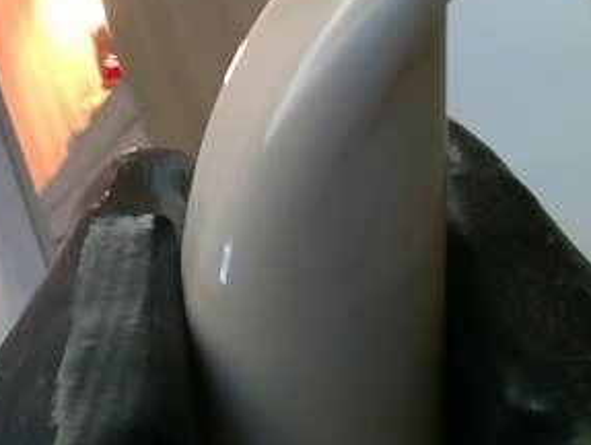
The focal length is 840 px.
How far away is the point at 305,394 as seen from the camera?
0.06 metres

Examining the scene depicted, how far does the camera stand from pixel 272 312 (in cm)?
6.0

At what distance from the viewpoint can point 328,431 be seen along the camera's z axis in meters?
0.06

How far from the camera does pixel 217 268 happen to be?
2.41 inches

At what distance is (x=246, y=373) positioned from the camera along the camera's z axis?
0.06 m
